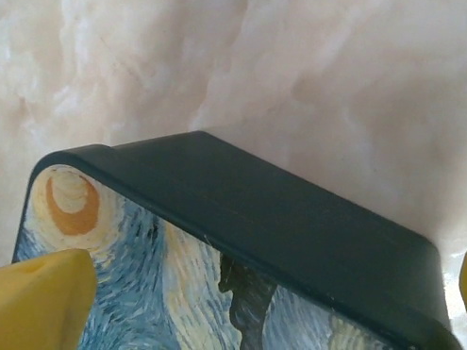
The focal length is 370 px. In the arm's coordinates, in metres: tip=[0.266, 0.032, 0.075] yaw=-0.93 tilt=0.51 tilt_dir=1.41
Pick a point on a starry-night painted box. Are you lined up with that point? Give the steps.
Starry-night painted box: at (220, 251)
Spot straight below the gripper: (288, 254)
Offset right in the picture ≈ -0.011 m
Offset up in the picture ≈ 0.007 m
Picture right, in the arm's axes = (cos(yaw), sin(yaw)) = (cos(-0.93), sin(-0.93)) = (0.598, -0.802)
Picture up, in the arm's axes = (-sin(yaw), cos(yaw)) = (0.802, 0.598)
Move = offset right · picture right + offset up · picture up = -0.011 · (0.598, -0.802) + 0.007 · (0.802, 0.598) = (-0.001, 0.013) m
New position = tip + move = (0.266, 0.032) + (-0.001, 0.013) = (0.265, 0.045) m
Distance to move = √((-0.001)² + 0.013²) = 0.013 m
Lined up (within 0.02 m)? 0.013 < 0.02, so yes
